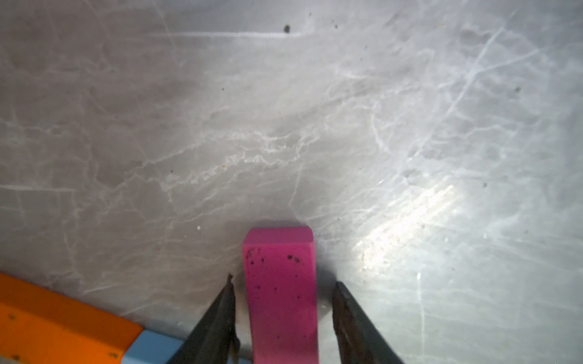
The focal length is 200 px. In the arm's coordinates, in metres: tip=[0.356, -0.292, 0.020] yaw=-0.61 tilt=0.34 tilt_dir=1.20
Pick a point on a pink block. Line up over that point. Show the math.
Pink block: at (278, 252)
Going straight down, the gripper lands at: (285, 294)
Gap right in the picture ≈ -0.001 m
Gap up in the picture ≈ 0.026 m
Picture right, in the arm's axes = (cos(yaw), sin(yaw)) = (cos(-0.61), sin(-0.61)) = (0.820, -0.573)
Picture up, in the arm's axes = (-sin(yaw), cos(yaw)) = (0.573, 0.820)
Move = gap right · picture right + gap up · picture up = -0.001 · (0.820, -0.573) + 0.026 · (0.573, 0.820) = (0.014, 0.022) m
Goal = tip + move = (0.356, -0.292) + (0.014, 0.022) = (0.370, -0.270) m
Distance to move = √(0.014² + 0.022²) = 0.026 m
Lined up before moving (within 0.02 m)? 0.026 ≥ 0.02, so no
